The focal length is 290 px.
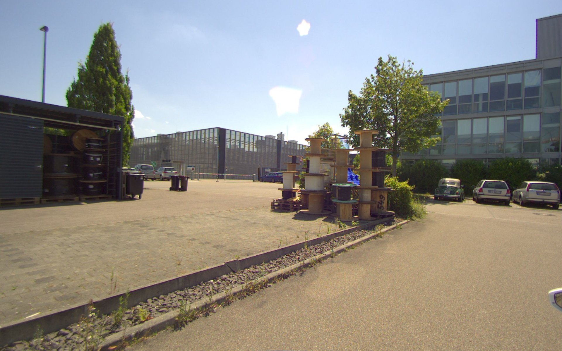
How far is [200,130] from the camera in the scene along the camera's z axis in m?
54.4

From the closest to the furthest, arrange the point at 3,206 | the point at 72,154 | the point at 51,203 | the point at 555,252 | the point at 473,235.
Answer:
the point at 555,252 → the point at 473,235 → the point at 3,206 → the point at 51,203 → the point at 72,154

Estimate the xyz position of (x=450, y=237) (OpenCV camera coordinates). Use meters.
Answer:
(4.18, 1.45, 7.21)

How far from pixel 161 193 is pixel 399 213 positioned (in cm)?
1127

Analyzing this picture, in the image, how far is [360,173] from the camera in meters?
9.46

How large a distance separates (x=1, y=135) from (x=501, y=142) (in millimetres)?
32945

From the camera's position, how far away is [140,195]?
43.9ft

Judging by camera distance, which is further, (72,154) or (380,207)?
(72,154)

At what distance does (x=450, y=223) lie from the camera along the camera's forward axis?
921 centimetres

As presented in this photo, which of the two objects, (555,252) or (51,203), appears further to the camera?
(51,203)

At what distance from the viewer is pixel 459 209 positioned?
13.3 meters

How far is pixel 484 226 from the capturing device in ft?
29.3

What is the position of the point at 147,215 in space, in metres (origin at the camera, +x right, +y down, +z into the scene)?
(-3.80, 1.03, 8.08)

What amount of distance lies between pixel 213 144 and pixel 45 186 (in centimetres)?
4159

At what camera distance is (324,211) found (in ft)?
33.5

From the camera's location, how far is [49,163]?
1114cm

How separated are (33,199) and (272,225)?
966 centimetres

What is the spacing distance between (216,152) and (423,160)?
36.2 m

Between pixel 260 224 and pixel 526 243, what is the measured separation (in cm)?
630

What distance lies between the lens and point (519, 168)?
21.6 meters

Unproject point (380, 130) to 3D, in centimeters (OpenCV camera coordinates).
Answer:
(665, -309, 1963)

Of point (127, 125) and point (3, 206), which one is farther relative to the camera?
point (127, 125)

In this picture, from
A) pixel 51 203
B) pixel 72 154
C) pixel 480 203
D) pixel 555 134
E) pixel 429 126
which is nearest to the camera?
pixel 51 203
